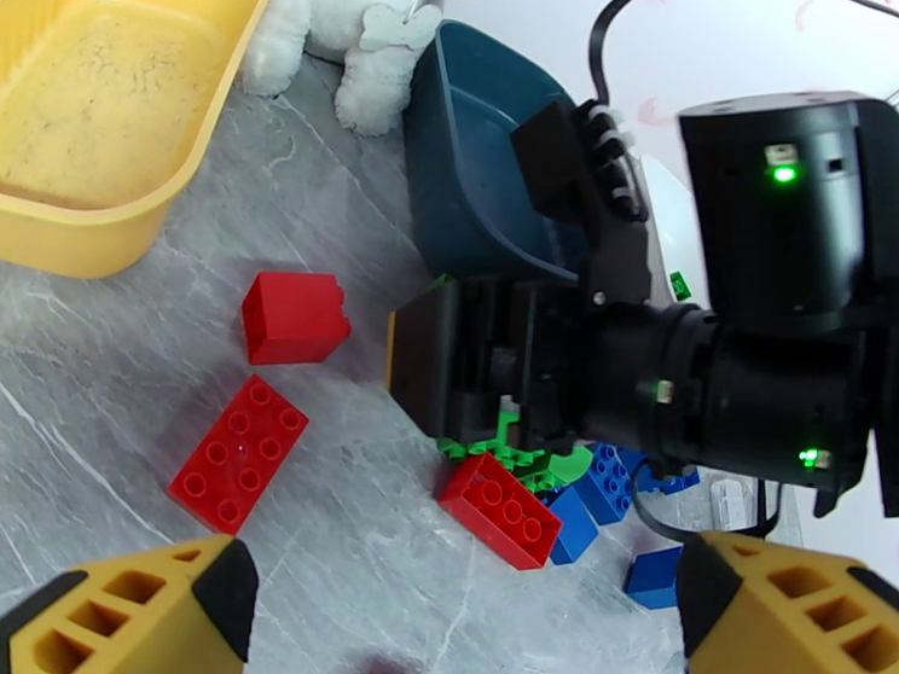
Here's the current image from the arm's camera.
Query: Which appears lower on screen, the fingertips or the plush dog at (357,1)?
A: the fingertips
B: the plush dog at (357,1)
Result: A
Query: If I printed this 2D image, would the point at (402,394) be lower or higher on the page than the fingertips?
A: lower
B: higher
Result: B
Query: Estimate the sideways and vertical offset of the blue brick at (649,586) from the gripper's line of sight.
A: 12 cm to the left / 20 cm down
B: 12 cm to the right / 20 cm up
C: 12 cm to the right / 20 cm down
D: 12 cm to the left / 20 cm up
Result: C
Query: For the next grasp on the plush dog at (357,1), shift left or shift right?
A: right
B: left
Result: B
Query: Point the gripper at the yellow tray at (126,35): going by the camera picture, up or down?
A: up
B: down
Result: A
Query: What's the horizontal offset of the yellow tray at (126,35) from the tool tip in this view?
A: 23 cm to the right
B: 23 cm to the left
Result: B
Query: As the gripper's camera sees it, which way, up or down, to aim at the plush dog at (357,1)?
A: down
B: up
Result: B
